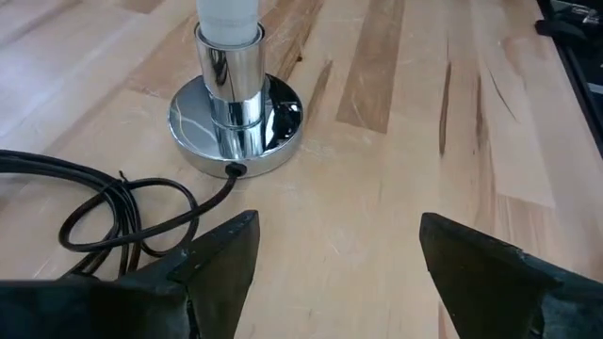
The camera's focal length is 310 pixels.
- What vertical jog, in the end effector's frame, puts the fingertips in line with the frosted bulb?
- In the eye-in-hand camera, the up/down gap between the gripper's aim and the frosted bulb is 0.076 m up.
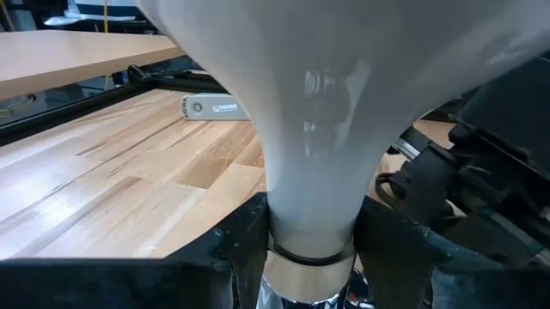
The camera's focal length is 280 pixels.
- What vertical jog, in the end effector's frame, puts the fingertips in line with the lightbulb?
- In the eye-in-hand camera, the up/down gap between the gripper's aim and the lightbulb is 0.053 m up.
